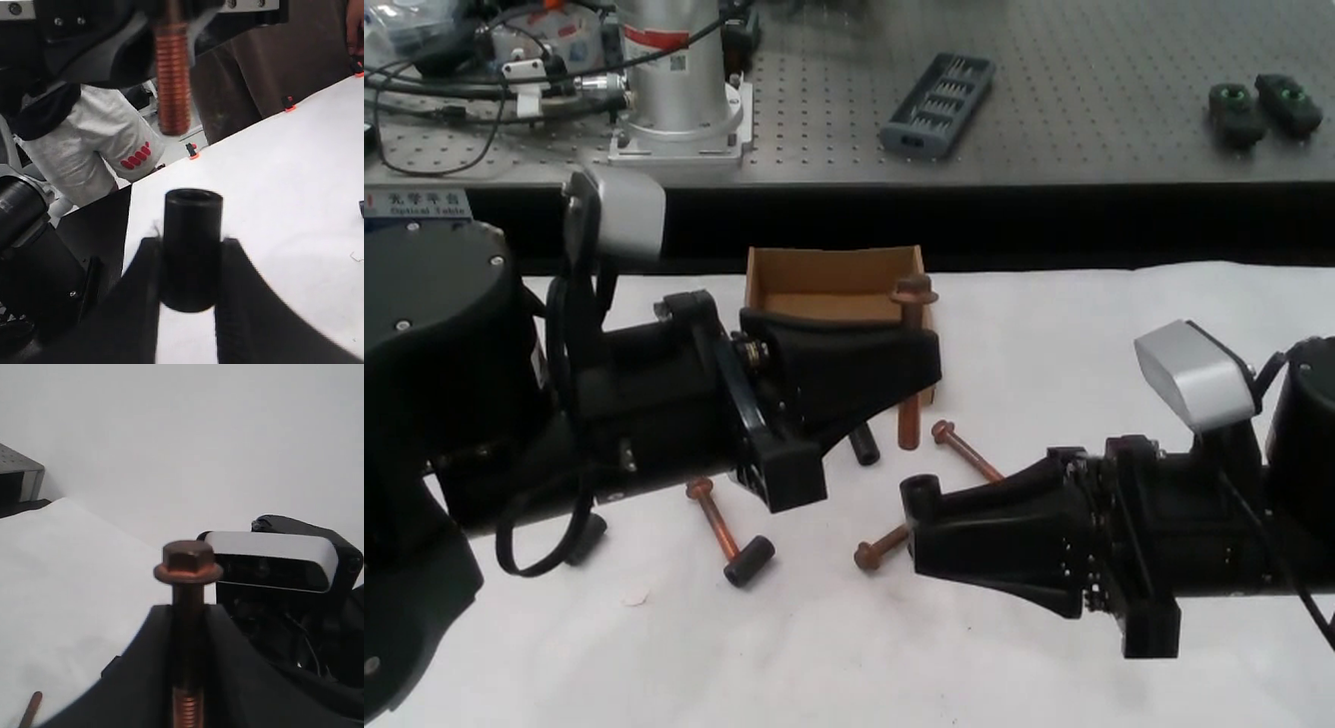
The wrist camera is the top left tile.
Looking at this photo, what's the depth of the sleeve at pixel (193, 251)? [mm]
The camera is 105 millimetres from the sleeve at pixel (193, 251).

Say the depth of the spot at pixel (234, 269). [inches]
That's 3.8 inches.

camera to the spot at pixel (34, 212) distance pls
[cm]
Looks like 46.1 centimetres.

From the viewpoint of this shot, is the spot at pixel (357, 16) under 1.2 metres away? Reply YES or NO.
YES.

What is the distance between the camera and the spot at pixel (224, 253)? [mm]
It's roughly 105 millimetres from the lens.

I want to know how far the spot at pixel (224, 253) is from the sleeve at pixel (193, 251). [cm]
About 0.9 centimetres, straight-line.

